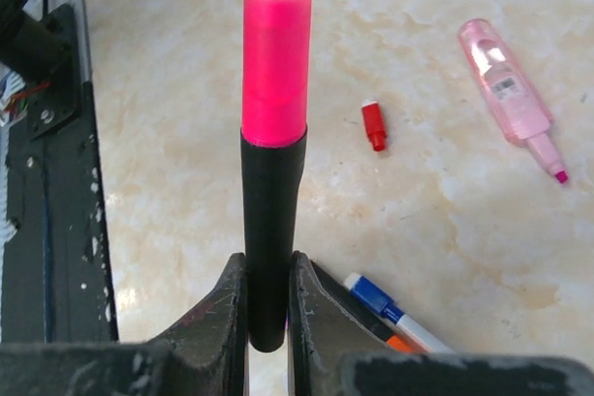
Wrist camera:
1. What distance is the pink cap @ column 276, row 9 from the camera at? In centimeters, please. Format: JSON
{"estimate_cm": 8.5}
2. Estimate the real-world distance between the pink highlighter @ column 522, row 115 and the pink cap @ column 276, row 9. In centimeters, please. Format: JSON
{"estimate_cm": 22.3}
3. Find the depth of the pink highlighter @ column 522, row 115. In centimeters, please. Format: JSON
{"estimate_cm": 25.4}
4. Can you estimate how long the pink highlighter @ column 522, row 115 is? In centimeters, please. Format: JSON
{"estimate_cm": 11.7}
